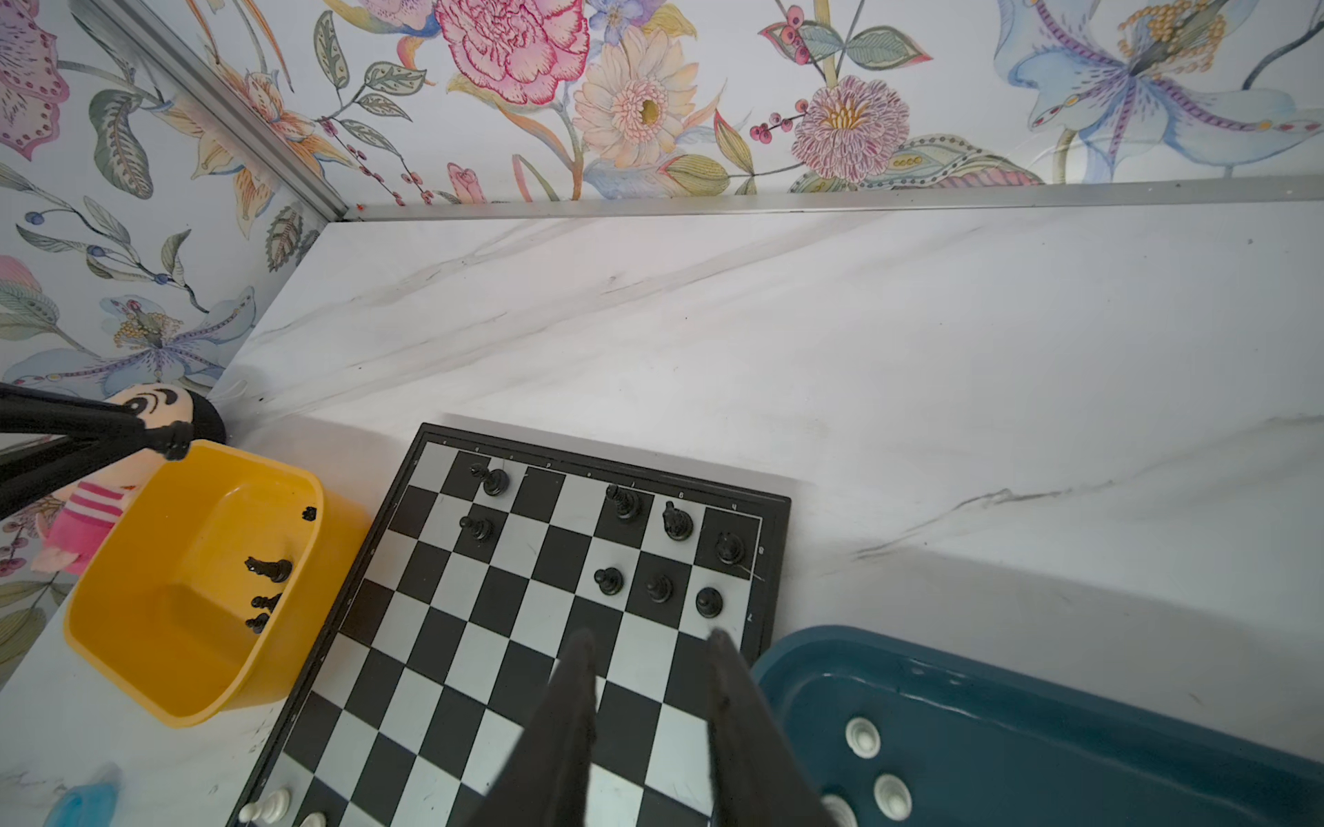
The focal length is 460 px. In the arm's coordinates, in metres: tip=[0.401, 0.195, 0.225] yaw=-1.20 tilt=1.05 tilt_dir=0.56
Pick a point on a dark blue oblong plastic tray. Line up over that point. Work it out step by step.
Dark blue oblong plastic tray: at (1004, 748)
Going straight down, the gripper lands at: (751, 679)
Error right in the picture ≈ 0.116 m
Error up in the picture ≈ -0.028 m
Picture right, in the arm's axes = (cos(yaw), sin(yaw)) = (cos(-1.20), sin(-1.20)) = (0.362, -0.932)
Picture up, in the arm's axes = (-sin(yaw), cos(yaw)) = (0.932, 0.362)
Move = error right × picture right + error up × picture up = 0.116 × (0.362, -0.932) + (-0.028) × (0.932, 0.362) = (0.016, -0.118) m
New position = tip + move = (0.401, 0.195) + (0.016, -0.118) = (0.417, 0.077) m
Distance to move = √(0.016² + (-0.118)²) = 0.119 m
Already lined up (within 0.02 m)? 0.119 ≥ 0.02, so no
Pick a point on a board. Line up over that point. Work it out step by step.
Board: at (411, 704)
Going straight down, the gripper lands at: (751, 679)
Error right in the picture ≈ -0.218 m
Error up in the picture ≈ -0.012 m
Picture right, in the arm's axes = (cos(yaw), sin(yaw)) = (cos(-1.20), sin(-1.20)) = (0.362, -0.932)
Picture up, in the arm's axes = (-sin(yaw), cos(yaw)) = (0.932, 0.362)
Move = error right × picture right + error up × picture up = -0.218 × (0.362, -0.932) + (-0.012) × (0.932, 0.362) = (-0.090, 0.199) m
New position = tip + move = (0.401, 0.195) + (-0.090, 0.199) = (0.311, 0.394) m
Distance to move = √((-0.090)² + 0.199²) = 0.218 m
Already lined up (within 0.02 m)? 0.218 ≥ 0.02, so no
